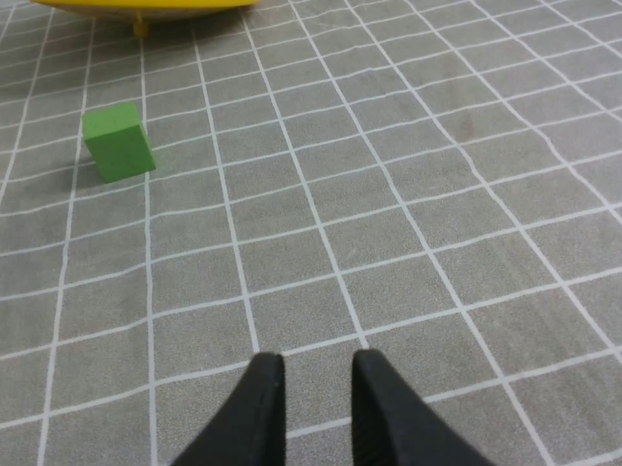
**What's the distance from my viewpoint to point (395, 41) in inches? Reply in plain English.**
The camera sees point (395, 41) at a depth of 19.3 inches.

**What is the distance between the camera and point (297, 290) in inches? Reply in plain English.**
Measured from the camera, point (297, 290) is 11.7 inches away.

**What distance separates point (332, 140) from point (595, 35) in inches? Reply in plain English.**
The direct distance between point (332, 140) and point (595, 35) works out to 8.9 inches.

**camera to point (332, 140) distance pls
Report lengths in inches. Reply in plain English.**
By my estimate, point (332, 140) is 15.5 inches from the camera.

